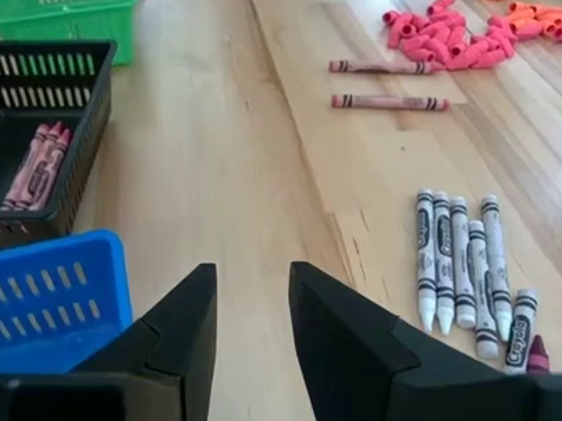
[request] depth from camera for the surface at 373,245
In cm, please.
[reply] It's about 26.3 cm away.
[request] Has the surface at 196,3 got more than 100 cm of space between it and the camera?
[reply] No.
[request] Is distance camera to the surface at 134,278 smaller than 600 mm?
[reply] Yes.
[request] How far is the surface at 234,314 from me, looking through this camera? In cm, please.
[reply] Estimated at 22.6 cm.
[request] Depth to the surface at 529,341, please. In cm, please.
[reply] That's 22.8 cm.
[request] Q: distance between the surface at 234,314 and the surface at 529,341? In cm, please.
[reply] 13.7 cm
